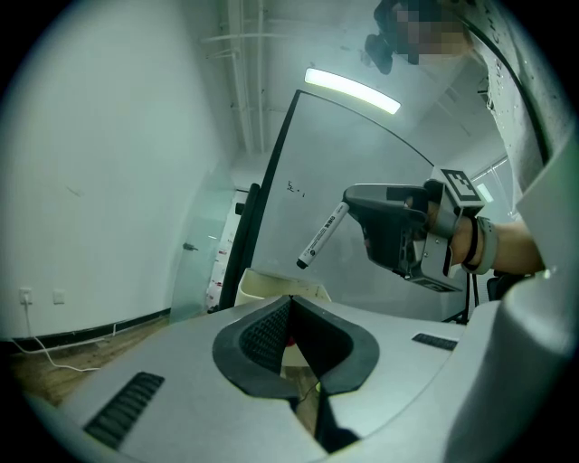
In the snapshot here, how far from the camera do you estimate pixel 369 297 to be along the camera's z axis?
28.2 centimetres

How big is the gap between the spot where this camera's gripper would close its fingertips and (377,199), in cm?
14.6

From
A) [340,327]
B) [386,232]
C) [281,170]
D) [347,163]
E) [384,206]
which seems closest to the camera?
[340,327]

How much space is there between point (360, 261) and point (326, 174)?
23.5 cm

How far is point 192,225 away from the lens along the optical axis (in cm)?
175.3

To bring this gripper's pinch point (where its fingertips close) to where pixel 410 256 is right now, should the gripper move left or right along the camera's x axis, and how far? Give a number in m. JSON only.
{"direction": "right", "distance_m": 0.158}

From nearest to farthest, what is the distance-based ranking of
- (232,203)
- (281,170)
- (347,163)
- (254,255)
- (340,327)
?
(340,327) → (254,255) → (281,170) → (347,163) → (232,203)

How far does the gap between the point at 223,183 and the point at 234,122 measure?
1.230 meters

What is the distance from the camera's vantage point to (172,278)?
4.753 feet

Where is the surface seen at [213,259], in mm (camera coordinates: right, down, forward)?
(-1440, 536, 2390)

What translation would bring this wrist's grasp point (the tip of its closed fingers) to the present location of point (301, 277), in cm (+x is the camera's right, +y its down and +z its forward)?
(1.6, 3.8, 15.0)

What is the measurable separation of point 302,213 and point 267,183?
104 mm

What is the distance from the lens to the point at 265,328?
0.073 m

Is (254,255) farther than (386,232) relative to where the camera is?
Yes

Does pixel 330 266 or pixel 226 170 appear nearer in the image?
pixel 330 266

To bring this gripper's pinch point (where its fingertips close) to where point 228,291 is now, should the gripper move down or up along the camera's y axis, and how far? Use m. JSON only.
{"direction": "down", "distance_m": 0.051}

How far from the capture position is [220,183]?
7.452 ft

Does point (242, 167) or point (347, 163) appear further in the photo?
point (242, 167)

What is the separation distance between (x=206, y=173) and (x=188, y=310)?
2222 mm

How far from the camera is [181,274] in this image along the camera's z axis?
159.2 cm

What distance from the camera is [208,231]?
2166mm

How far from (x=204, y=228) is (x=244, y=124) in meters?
2.038

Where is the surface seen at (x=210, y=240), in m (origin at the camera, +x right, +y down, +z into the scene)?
(-1.410, 0.178, 2.237)

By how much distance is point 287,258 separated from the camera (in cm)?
26.4

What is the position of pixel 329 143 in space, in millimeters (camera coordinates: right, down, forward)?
(126, -275, 376)

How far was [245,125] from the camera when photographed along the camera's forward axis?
2.122 m

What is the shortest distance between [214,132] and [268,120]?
3.436 ft
